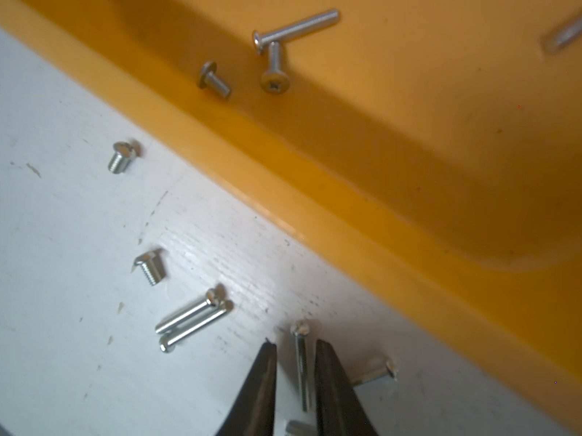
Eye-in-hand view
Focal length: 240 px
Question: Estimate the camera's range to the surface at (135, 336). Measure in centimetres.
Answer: 11

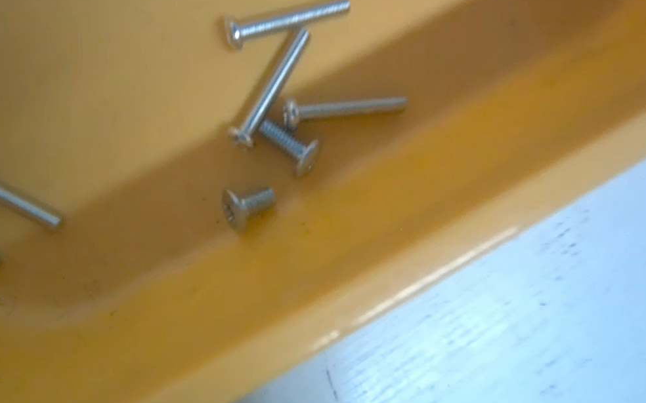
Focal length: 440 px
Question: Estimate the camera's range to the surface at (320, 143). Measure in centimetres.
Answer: 12

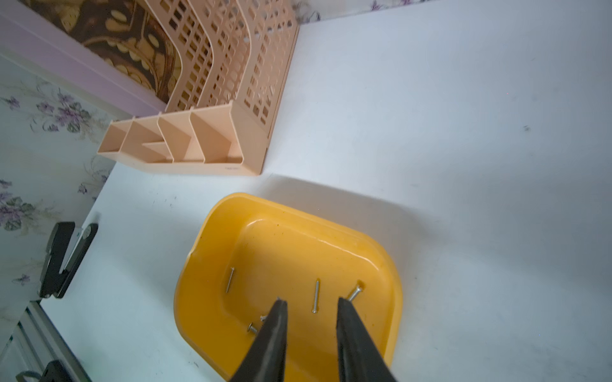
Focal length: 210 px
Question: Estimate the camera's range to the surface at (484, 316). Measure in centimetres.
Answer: 20

